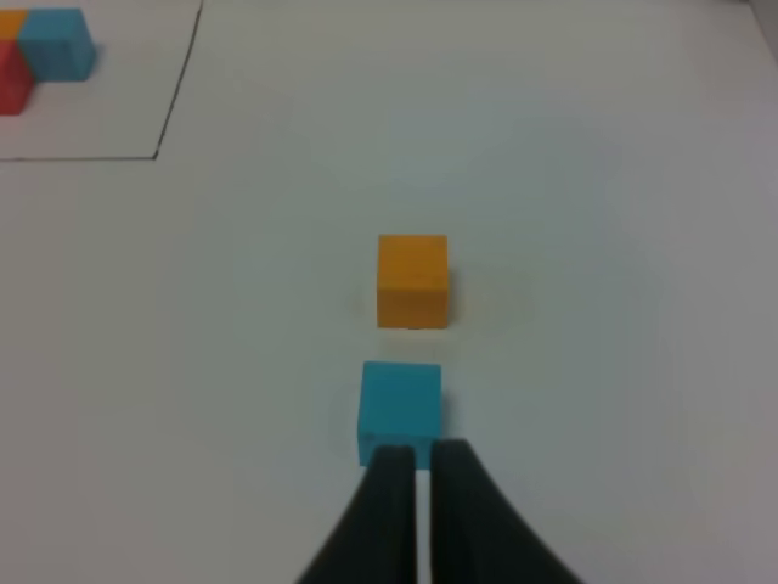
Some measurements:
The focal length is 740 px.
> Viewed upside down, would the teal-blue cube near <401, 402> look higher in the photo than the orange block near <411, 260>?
yes
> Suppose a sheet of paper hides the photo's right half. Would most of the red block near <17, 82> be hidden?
no
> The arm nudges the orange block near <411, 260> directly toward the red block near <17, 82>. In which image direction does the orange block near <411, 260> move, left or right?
left
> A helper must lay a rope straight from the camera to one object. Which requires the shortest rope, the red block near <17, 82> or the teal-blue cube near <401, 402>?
the teal-blue cube
